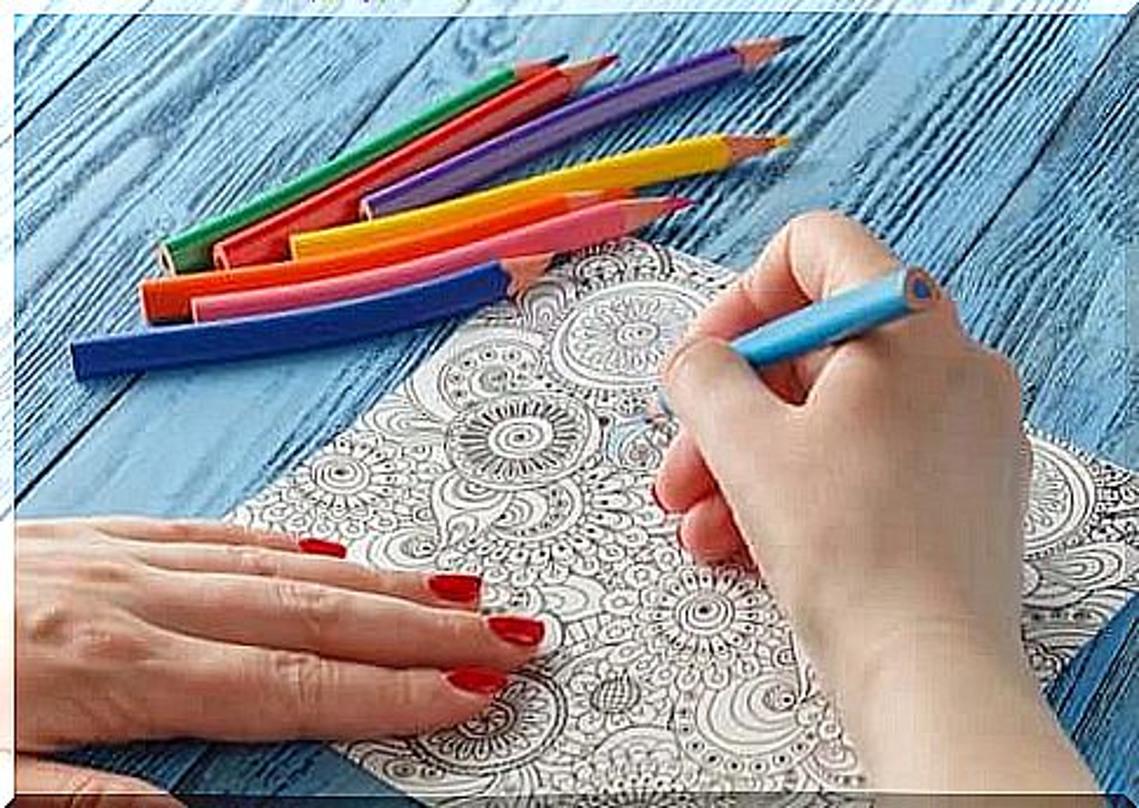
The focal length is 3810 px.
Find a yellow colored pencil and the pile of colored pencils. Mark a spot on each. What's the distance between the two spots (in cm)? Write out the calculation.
Yellow colored pencil: at (555, 182), depth: about 115.3 cm
Pile of colored pencils: at (423, 214), depth: about 114.0 cm
Gap across the image: about 4.1 cm
Depth gap = 115.3 - 114.0 = 1.3 cm
Straight-line distance = sqrt(gap across the image^2 + depth gap^2) = sqrt(4.1^2 + 1.3^2) = 4.3 cm
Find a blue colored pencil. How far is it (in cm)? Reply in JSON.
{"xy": [306, 322], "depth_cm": 111.2}
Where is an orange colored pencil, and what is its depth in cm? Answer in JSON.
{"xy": [369, 257], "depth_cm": 112.7}
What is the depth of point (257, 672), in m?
0.991
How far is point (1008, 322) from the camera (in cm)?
111.7
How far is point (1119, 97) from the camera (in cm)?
119.9
